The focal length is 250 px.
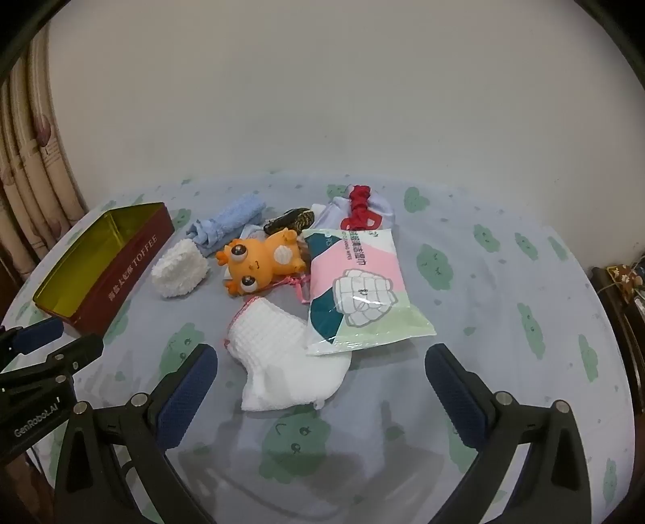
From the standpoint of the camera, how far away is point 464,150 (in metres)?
0.346

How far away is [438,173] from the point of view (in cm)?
38.7

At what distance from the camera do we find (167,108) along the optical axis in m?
0.351

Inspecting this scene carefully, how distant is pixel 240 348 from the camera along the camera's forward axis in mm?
159

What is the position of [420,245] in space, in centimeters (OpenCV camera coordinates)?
(12.3, -3.4, 29.1)

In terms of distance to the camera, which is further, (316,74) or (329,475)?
(316,74)

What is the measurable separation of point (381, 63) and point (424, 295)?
0.350 m

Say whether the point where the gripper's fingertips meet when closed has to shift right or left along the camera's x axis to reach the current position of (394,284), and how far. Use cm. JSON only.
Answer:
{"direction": "right", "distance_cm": 5.4}

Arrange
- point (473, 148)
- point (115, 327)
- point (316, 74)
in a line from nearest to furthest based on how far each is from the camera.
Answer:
point (115, 327), point (316, 74), point (473, 148)

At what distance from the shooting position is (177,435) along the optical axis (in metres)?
0.060

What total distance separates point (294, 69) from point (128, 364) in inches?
18.10

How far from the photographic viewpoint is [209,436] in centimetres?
14.2

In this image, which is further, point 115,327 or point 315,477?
point 115,327

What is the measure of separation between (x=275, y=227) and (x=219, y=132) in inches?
11.21

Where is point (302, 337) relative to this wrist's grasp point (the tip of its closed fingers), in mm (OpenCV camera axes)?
(-14, 8, 36)

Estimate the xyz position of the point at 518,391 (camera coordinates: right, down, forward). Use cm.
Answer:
(17.6, 10.7, 15.0)

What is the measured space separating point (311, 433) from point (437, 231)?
28.8 centimetres

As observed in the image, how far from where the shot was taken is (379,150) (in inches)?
15.15

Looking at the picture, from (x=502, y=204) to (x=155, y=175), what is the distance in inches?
30.51

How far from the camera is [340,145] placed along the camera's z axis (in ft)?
1.280

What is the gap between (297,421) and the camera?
6.09 inches

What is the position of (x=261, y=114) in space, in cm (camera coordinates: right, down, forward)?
(-10.6, -27.7, 36.3)

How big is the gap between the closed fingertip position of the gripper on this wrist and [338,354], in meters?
0.037

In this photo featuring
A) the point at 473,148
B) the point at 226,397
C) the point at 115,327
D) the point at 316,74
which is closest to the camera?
the point at 226,397

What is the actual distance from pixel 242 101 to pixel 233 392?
17.31 inches

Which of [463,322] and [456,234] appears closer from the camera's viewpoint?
[463,322]

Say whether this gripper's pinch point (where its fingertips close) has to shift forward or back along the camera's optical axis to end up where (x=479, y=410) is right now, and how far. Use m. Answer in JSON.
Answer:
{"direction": "back", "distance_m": 0.073}
